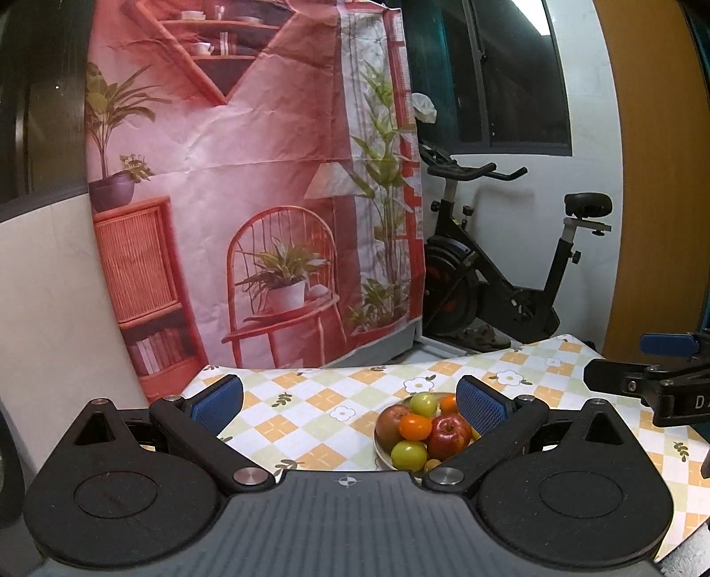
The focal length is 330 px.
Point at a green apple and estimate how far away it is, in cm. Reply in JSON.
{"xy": [425, 403], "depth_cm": 48.3}
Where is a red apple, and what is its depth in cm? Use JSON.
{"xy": [449, 435], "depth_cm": 38.6}
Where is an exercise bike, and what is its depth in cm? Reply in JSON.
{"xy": [464, 287], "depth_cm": 147.4}
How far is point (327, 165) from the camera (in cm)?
104.9
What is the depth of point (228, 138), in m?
0.807
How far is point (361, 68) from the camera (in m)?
1.040
